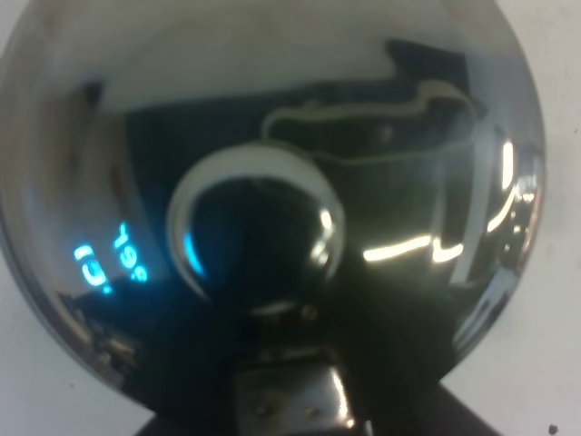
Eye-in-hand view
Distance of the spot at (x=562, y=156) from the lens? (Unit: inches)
7.7 in
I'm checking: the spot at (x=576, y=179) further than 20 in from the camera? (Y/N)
N
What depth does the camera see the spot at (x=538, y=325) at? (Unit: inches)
7.7 in
